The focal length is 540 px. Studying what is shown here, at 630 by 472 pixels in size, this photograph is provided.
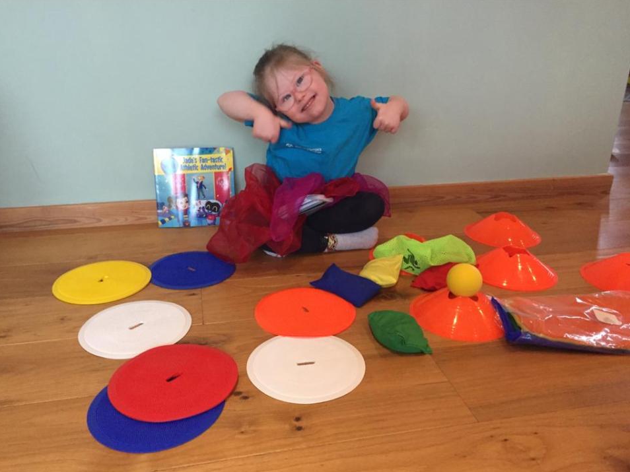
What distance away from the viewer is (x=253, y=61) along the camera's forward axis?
124 centimetres

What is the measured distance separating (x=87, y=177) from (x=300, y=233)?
55cm

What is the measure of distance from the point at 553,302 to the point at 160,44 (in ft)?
3.17

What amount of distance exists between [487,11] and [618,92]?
468 millimetres

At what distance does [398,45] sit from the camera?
129 cm

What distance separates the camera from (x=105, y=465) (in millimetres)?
618

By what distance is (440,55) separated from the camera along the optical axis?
52.3 inches

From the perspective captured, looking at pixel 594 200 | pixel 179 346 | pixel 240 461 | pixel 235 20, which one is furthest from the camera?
pixel 594 200

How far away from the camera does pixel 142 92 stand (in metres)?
1.23

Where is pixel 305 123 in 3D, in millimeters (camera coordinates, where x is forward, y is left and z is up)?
(1214, 22, 253)

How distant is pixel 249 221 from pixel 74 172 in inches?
18.8

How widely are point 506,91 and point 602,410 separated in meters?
0.94

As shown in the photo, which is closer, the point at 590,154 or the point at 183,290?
the point at 183,290

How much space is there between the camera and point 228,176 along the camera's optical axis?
1321 millimetres

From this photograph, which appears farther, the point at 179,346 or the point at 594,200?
the point at 594,200

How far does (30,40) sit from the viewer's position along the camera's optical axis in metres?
1.15

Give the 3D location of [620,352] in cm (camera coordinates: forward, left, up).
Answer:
(82, -46, -18)

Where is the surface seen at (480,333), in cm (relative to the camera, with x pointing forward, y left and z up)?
(86, -26, -15)

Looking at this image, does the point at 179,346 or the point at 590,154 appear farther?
the point at 590,154

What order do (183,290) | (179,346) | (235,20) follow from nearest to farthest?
(179,346) < (183,290) < (235,20)

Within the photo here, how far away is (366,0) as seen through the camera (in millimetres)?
1236

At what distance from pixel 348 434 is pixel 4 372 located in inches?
19.8

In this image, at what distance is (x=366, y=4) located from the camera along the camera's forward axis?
1.24 meters
